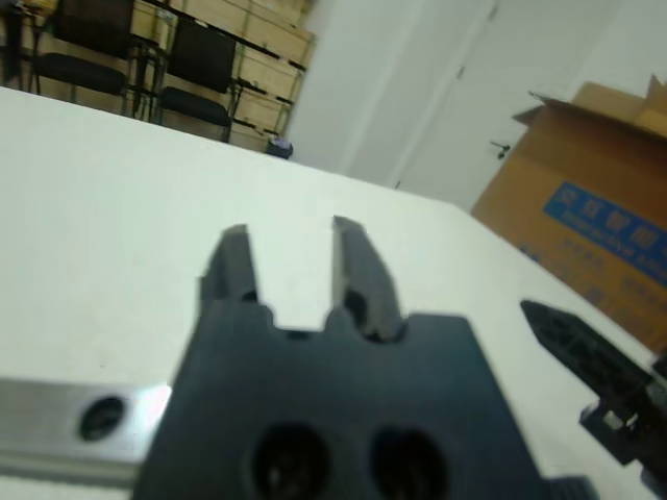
What's the distance to the cardboard carton @ (604, 209) from the camera position in m? Leave out the unit.
1.63
What margin of depth does point (467, 69) have over point (46, 50) in m? Leave out the unit.
0.92
please estimate depth for point (148, 16)
In m, please. Leave out the unit.
2.35
What's the distance between point (273, 166) and the cardboard carton @ (604, 209) in m? Leave out the unit.
1.94
Determine whether point (559, 183) or point (413, 65) is closer to the camera.
point (559, 183)
Estimate the camera's range to point (273, 166). In m, please. Leave out the unit.
0.60
What distance separates point (148, 16) from point (413, 65) in m? Leave out the unit.
2.29
Tell me the distance between the camera and point (625, 227). In m, please. Leave out the unit.
1.55
